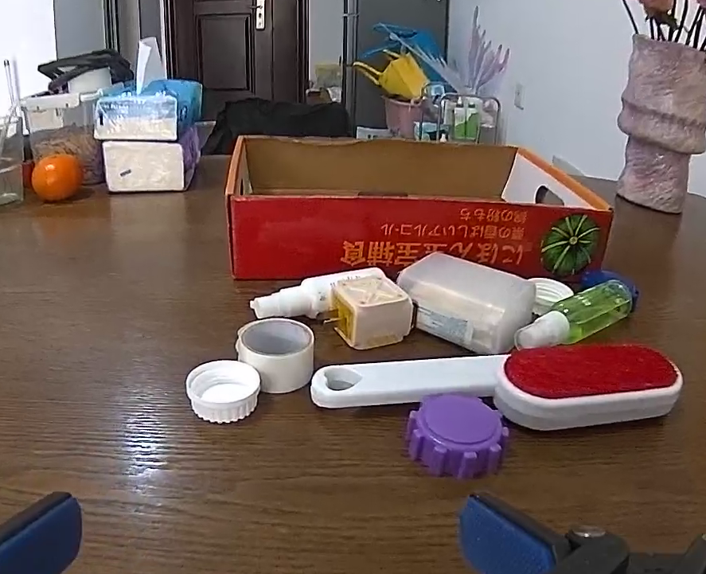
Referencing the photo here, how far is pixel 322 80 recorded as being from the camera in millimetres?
4627

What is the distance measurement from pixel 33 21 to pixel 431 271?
2.882 m

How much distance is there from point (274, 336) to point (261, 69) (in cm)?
480.1

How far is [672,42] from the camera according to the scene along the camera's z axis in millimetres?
670

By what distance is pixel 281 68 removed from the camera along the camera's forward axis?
4.739 metres

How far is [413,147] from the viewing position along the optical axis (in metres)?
0.670

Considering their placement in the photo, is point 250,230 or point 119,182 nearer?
point 250,230

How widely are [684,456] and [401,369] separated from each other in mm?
183

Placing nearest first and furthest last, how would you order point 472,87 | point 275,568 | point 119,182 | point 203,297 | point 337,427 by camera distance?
point 275,568 < point 337,427 < point 203,297 < point 119,182 < point 472,87

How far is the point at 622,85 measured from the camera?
4.459ft

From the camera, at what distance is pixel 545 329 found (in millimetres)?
387

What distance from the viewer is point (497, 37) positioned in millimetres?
2273

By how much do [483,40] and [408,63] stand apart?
463 millimetres

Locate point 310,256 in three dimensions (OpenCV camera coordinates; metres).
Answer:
(-0.034, -0.024, 0.469)

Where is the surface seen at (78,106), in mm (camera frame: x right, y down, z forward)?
(-333, -234, 663)

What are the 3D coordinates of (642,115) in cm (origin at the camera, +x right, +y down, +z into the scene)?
(40.6, -24.3, 73.5)

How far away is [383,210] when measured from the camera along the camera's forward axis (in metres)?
0.457

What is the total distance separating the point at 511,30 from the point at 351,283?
2.078m

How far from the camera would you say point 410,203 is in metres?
0.458

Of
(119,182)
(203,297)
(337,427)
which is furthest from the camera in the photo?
(119,182)

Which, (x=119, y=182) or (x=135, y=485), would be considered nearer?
(x=135, y=485)

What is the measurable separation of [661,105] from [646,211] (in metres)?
0.150
